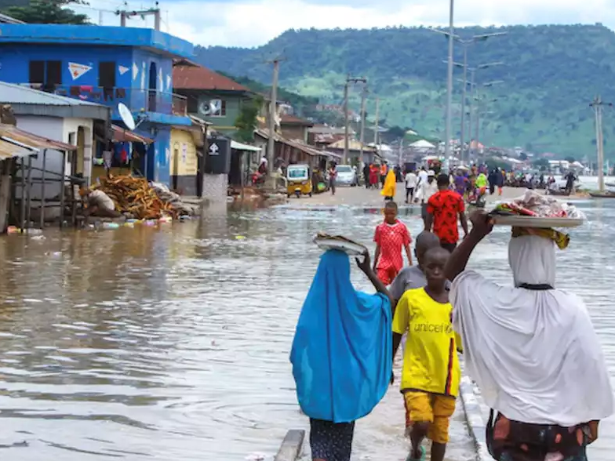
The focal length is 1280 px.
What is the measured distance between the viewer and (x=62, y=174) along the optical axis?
28.4 meters

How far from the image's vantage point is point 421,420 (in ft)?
22.1

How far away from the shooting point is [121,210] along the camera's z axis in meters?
31.4

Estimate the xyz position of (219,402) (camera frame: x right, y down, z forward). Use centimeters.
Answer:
(-64, 124, 923)

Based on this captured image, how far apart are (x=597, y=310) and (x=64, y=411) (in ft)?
26.0

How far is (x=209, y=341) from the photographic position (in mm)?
12031

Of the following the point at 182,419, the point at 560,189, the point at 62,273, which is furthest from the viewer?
the point at 560,189

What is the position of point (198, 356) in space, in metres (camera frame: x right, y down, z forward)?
(-0.95, 1.10, 11.15)

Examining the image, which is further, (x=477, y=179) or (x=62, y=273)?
(x=477, y=179)

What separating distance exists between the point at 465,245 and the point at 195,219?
2863cm

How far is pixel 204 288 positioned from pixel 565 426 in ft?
38.7

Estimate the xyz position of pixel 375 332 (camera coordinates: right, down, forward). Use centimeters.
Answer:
(34, 51, 644)

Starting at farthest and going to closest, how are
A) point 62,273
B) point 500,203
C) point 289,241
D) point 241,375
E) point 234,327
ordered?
point 289,241 > point 62,273 > point 234,327 > point 241,375 > point 500,203

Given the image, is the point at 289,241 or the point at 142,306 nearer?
the point at 142,306

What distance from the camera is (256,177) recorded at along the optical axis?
58.8m

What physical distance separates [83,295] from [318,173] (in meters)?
48.4

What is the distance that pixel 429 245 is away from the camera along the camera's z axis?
25.9 feet

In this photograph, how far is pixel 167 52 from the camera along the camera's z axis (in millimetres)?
46134

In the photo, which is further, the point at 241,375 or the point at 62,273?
the point at 62,273

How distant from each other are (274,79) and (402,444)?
48.9 meters

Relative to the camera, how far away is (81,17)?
77105 millimetres

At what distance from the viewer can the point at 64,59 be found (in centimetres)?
4326

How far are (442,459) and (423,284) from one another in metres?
1.22
